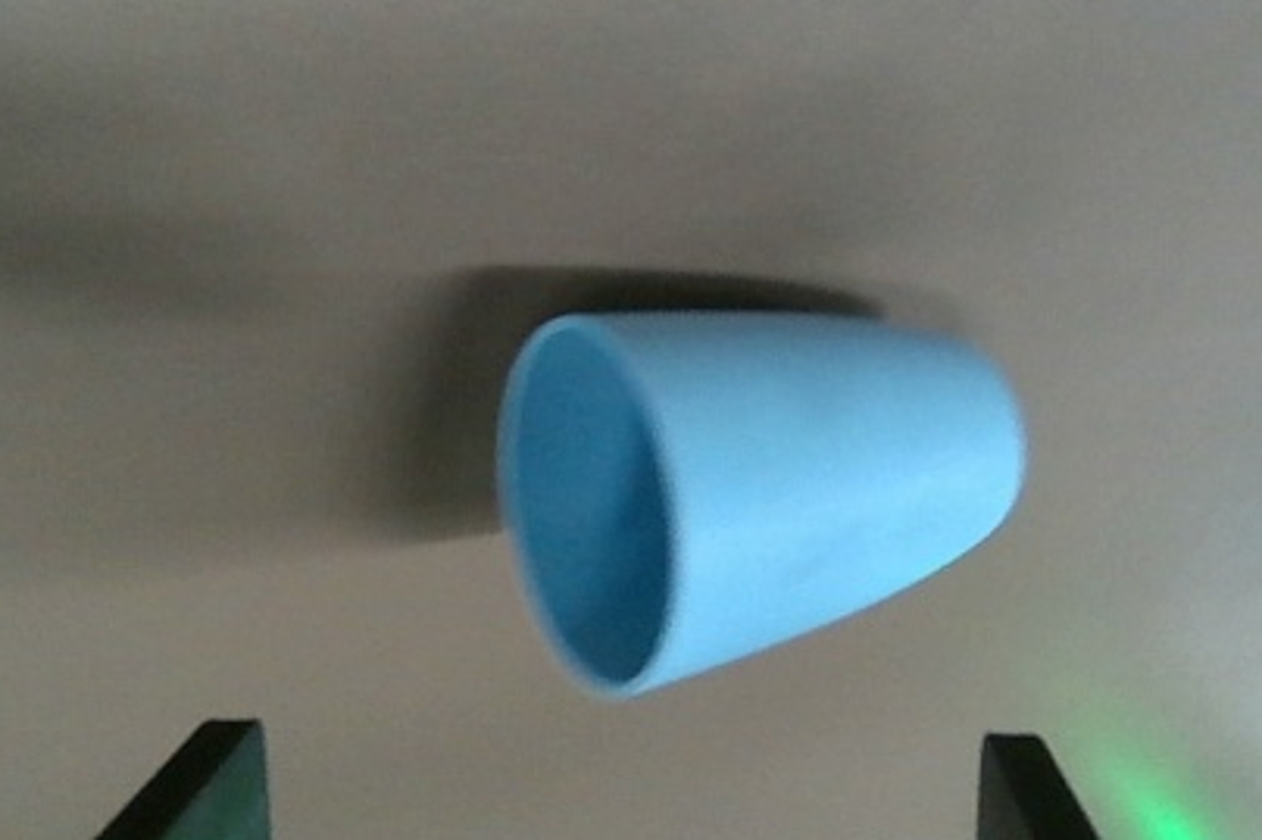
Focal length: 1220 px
Set the gripper width for the light-blue cup @ (723, 482): how wide is it (m)? Reply in plain English.

Width-wise, the light-blue cup @ (723, 482) comes in at 0.069 m.

How long is the light-blue cup @ (723, 482) (m)? Reply in plain English.

The maximum extent of the light-blue cup @ (723, 482) is roughly 0.119 m.

depth of the light-blue cup @ (723, 482)
Answer in m. Reply in plain English.

The light-blue cup @ (723, 482) sits 0.223 m from the camera.

